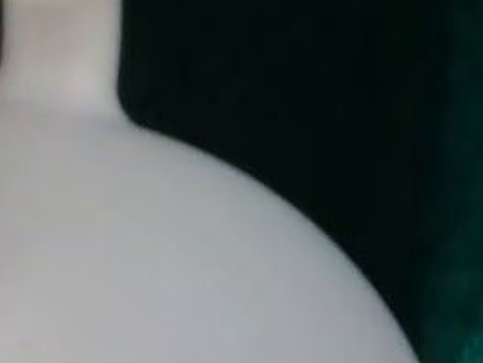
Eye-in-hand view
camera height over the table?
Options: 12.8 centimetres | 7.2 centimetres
12.8 centimetres

